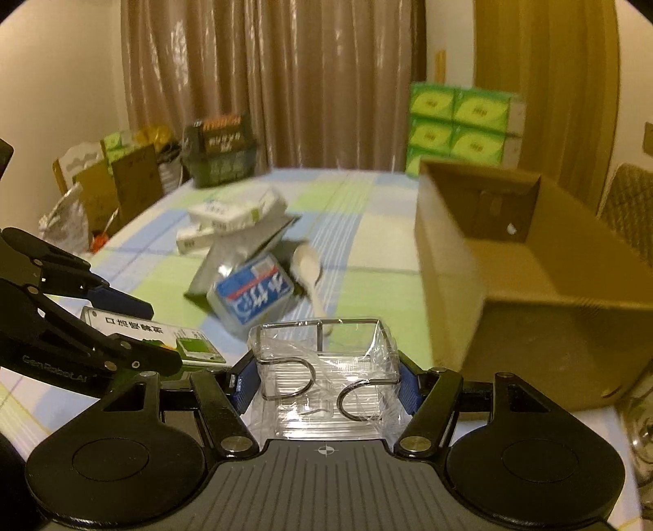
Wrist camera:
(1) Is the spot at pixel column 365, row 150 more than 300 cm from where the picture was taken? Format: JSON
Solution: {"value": false}
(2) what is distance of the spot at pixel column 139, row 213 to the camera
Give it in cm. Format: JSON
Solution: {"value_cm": 122.8}
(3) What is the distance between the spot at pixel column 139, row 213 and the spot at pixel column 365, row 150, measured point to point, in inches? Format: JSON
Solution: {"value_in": 46.9}
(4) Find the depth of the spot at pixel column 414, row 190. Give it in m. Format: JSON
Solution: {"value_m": 0.659}
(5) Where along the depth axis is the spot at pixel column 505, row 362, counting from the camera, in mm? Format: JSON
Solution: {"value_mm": 170}
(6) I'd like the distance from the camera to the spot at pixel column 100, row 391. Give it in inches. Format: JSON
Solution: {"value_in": 4.1}
